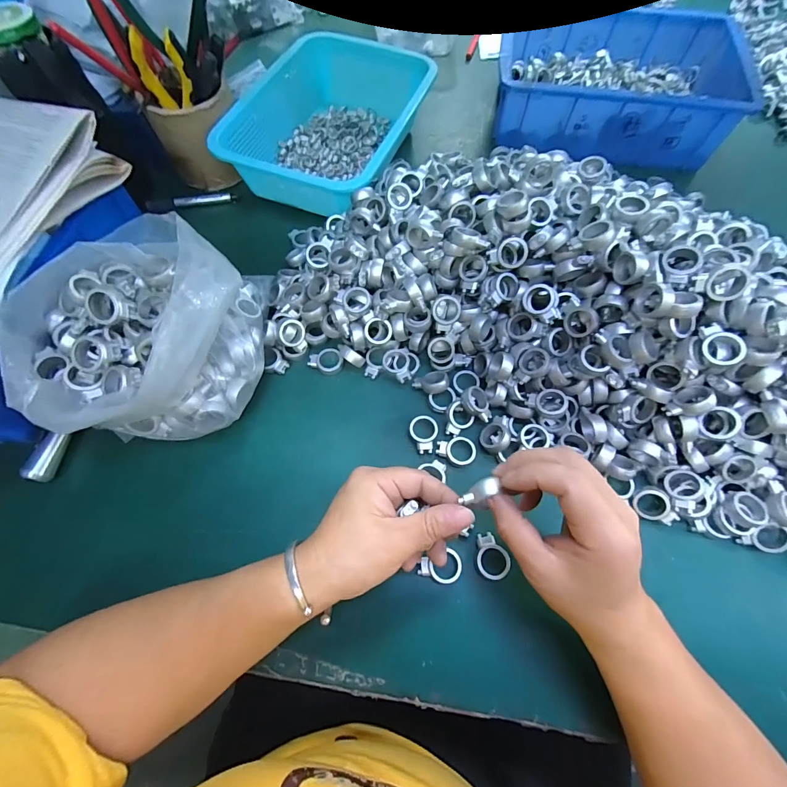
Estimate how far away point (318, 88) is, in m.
0.415
